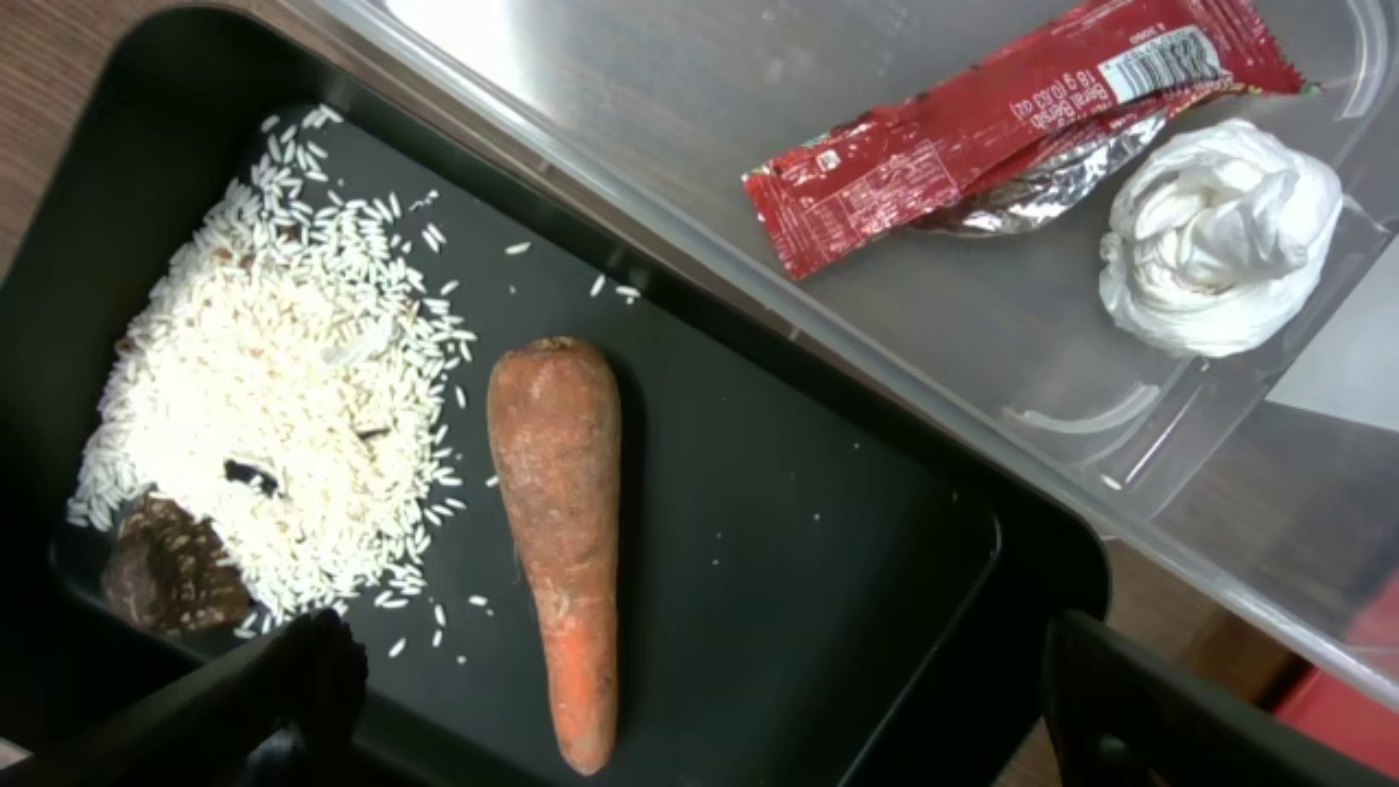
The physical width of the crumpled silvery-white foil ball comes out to 5 cm.
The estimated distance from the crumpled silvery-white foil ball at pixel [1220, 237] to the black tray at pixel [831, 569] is 13 cm.
